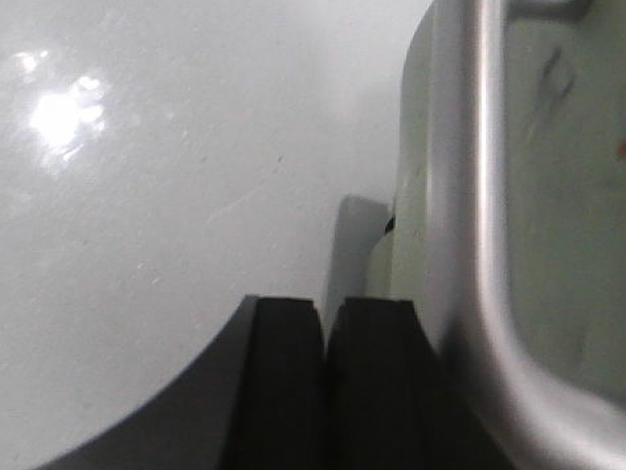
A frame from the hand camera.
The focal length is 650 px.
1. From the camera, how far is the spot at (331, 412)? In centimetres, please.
9.0
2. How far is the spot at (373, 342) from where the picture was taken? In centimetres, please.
10.2
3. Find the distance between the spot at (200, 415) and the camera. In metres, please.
0.081
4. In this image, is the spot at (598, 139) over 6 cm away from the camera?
yep
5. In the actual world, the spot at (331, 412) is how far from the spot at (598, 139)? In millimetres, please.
84
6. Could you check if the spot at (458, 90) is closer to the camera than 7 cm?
nope
